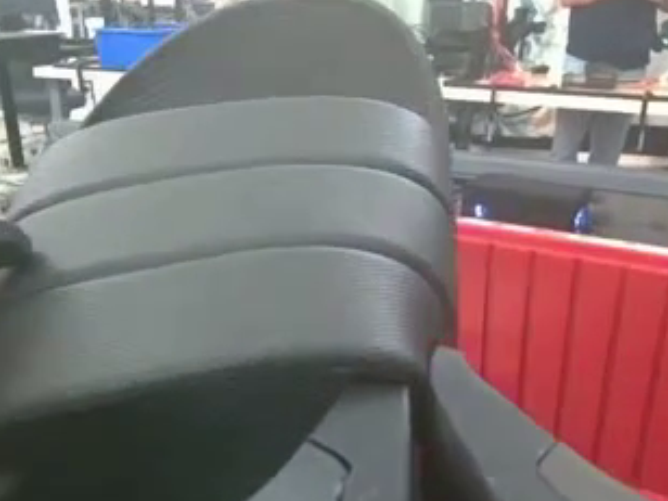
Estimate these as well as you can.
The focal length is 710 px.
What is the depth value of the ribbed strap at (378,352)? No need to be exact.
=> 4in
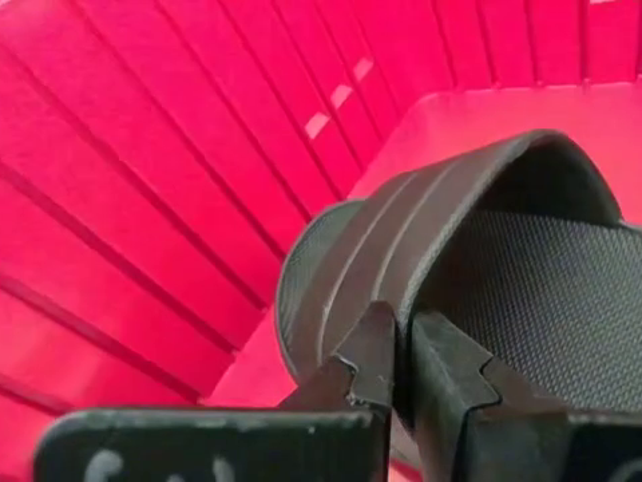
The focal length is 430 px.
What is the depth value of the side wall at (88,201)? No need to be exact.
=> 8in
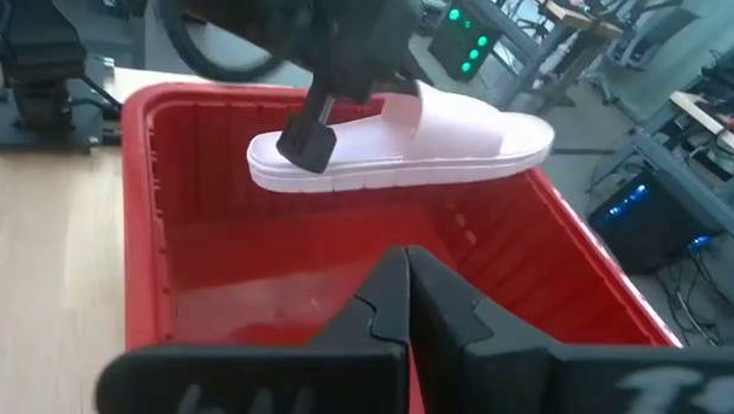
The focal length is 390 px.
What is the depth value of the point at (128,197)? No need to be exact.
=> 11in
